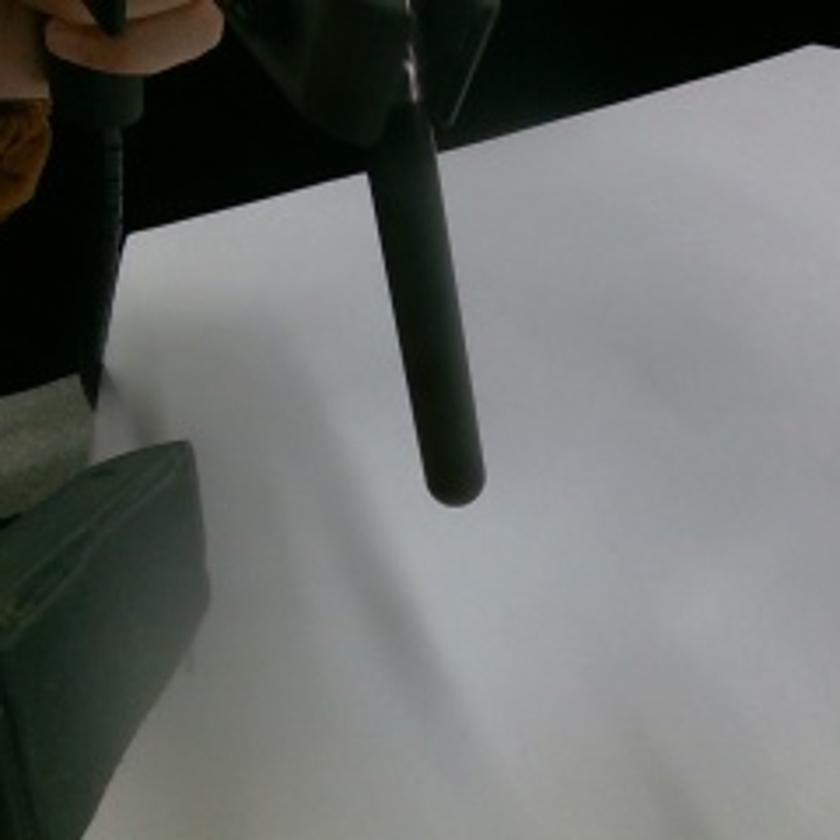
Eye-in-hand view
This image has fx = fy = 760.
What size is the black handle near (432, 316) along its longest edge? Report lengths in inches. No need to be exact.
3 in
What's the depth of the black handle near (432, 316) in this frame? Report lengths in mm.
132 mm
